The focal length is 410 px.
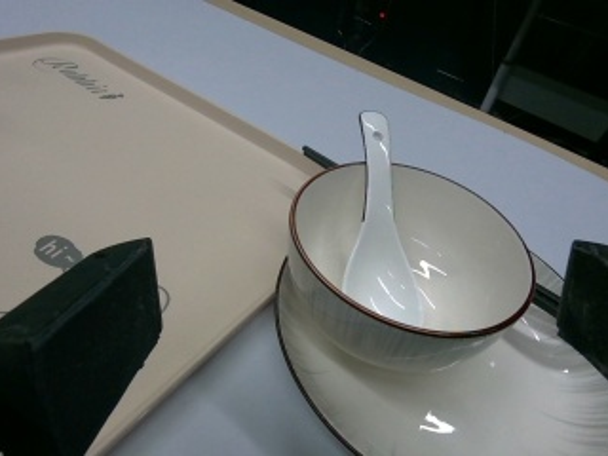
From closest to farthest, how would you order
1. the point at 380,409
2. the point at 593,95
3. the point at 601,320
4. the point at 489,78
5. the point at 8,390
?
the point at 8,390
the point at 601,320
the point at 380,409
the point at 593,95
the point at 489,78

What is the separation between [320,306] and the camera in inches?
6.66

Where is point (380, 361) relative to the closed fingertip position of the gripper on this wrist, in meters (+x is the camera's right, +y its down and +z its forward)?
(0.018, 0.048, 0.055)

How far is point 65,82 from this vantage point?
0.377m

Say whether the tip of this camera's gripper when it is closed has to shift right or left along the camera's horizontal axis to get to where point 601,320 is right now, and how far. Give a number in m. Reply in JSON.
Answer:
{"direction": "right", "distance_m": 0.043}

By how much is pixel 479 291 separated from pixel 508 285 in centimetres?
2.1

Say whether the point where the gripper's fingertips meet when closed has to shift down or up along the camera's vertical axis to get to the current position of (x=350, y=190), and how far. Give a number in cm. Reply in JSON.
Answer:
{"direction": "up", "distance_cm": 2.7}

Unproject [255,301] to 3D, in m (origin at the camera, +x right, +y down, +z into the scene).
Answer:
(-0.027, 0.041, 0.235)

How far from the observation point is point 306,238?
208 mm

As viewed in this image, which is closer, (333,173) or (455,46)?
(333,173)

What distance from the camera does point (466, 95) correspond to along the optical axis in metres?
1.832

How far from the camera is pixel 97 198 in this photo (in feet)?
0.910

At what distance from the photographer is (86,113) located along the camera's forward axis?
347 mm

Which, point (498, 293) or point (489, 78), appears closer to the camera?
point (498, 293)

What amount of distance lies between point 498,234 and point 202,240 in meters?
0.173

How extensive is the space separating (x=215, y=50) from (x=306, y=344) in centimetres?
40.9

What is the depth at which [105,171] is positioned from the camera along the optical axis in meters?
0.297

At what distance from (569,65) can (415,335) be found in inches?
65.35

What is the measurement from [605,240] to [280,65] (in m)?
0.383

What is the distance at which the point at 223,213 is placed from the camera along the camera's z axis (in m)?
0.284

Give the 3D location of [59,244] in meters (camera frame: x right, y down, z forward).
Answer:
(-0.141, 0.009, 0.245)

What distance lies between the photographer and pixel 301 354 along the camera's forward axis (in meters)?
0.194

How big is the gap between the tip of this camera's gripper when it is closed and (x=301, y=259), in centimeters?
6.1

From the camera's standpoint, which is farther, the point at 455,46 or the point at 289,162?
the point at 455,46

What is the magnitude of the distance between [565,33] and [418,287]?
1.563 metres

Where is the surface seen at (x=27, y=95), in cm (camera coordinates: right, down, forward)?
(-22.9, -11.0, 35.1)

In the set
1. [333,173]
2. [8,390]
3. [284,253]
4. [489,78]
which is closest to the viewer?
[8,390]
